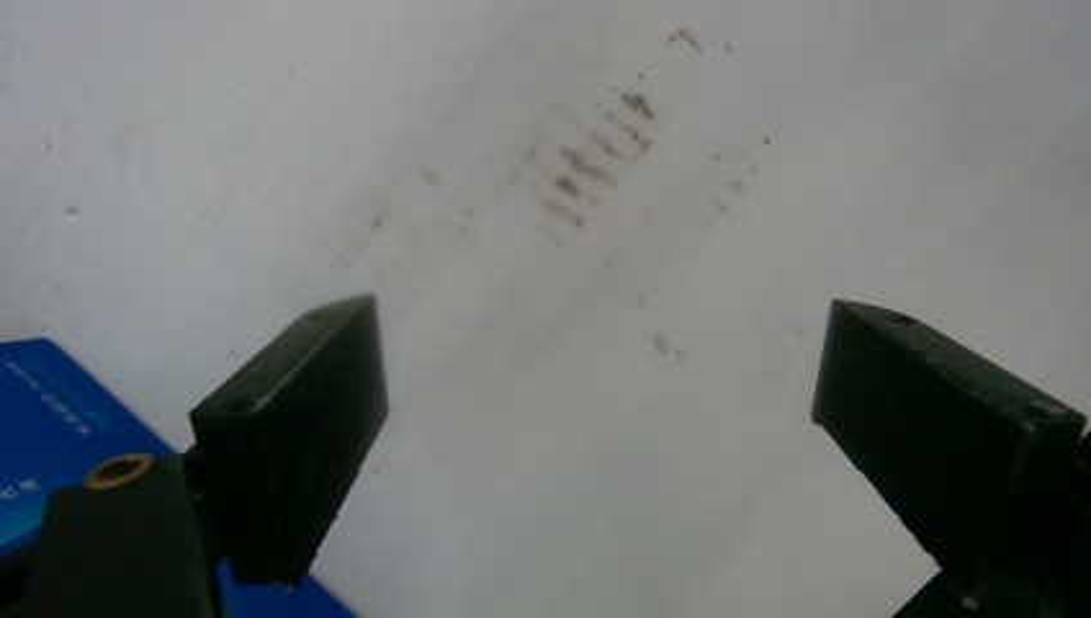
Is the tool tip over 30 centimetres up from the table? no
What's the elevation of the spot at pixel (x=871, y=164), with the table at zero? approx. 0.0 centimetres
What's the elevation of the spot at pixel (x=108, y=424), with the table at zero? approx. 1.7 centimetres
